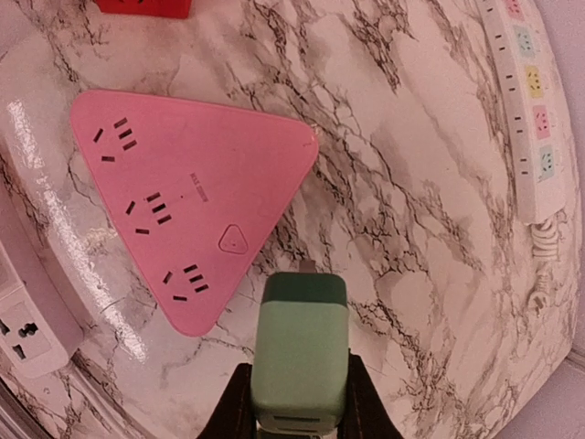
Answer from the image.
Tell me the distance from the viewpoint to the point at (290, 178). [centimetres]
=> 15.5 centimetres
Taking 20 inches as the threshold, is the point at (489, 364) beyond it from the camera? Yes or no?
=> No
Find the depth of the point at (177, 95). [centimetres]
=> 17.6 centimetres
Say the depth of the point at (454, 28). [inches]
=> 9.0 inches
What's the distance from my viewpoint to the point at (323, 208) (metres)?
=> 0.213 metres
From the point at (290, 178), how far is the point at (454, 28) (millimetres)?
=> 231 millimetres
